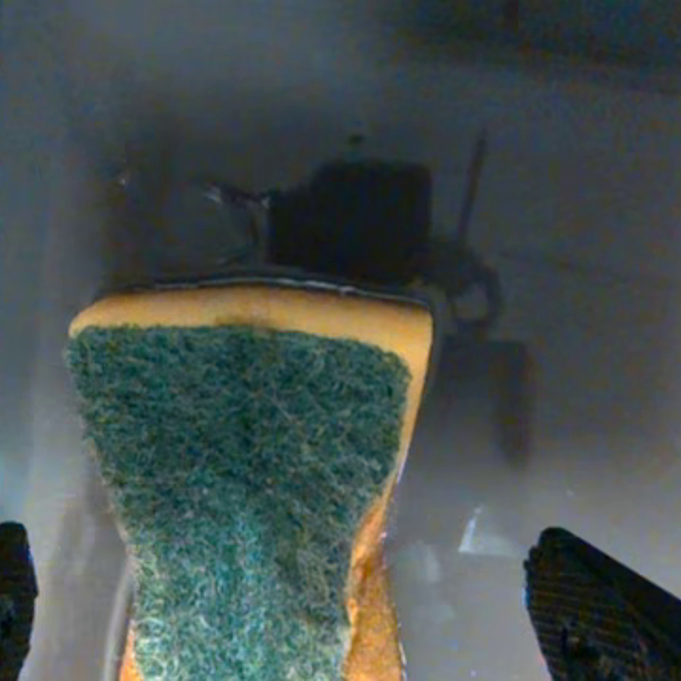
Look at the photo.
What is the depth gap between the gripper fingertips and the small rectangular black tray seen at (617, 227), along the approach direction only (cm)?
About 3.3 cm.
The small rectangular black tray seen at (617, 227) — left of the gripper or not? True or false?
False
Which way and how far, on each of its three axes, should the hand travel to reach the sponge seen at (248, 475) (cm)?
It's 0.4 cm left, 1.6 cm up and 0.0 cm forward.
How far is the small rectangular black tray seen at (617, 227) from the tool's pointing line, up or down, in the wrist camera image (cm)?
Nudge it 4.3 cm up.
